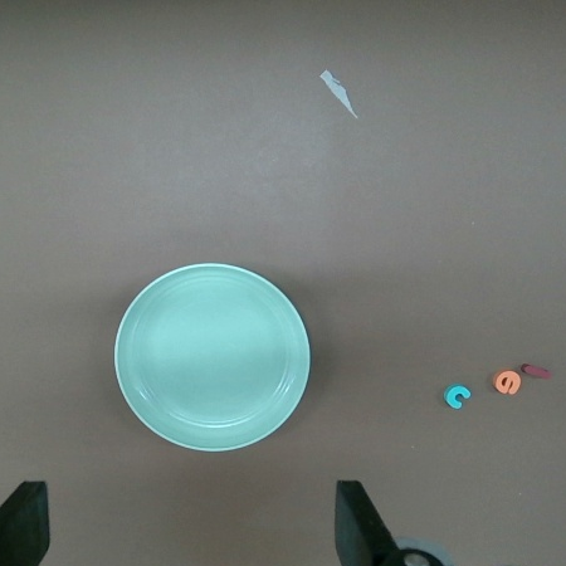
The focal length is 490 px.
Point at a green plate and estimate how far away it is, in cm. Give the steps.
Position in the image: (213, 346)
Opposite edges: (144, 289), (279, 424)
Span in pixels = √((279 − 144)² + (424 − 289)²) = 191 px
Physical span ≈ 19.7 cm
Distance = focal length × physical span ÷ span in pixels = 490 × 19.7 ÷ 191 = 50.5 cm
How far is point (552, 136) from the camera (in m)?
0.47
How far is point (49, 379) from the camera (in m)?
0.53
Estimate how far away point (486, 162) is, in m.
0.47
